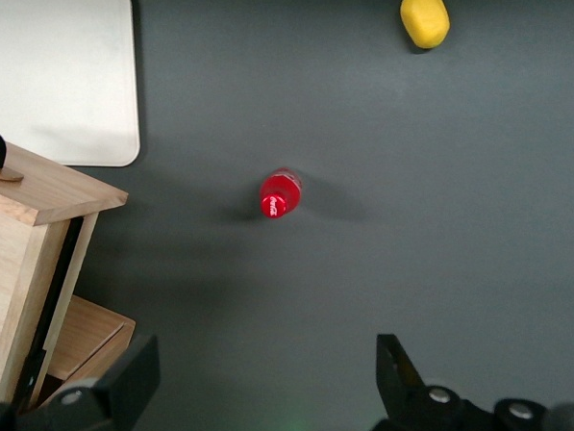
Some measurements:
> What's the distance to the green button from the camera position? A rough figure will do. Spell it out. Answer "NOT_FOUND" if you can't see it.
NOT_FOUND
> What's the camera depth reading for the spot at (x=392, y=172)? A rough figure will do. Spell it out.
fifty-seven centimetres
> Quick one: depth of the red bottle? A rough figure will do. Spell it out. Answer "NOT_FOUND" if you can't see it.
forty-one centimetres
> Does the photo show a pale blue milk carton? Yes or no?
no
